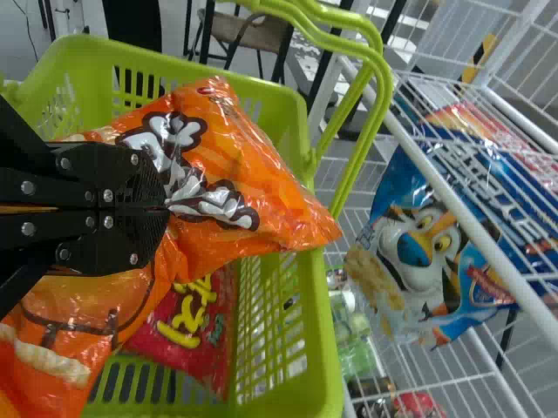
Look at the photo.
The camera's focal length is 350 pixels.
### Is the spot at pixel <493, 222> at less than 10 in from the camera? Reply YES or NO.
NO

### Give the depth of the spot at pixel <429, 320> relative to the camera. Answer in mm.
438 mm

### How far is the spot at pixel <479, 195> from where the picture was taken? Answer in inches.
16.1 in

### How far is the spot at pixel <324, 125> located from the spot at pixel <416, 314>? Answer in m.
1.964 m

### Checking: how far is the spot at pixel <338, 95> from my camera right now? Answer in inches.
104.8 in

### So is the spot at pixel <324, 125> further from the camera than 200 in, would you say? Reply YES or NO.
NO

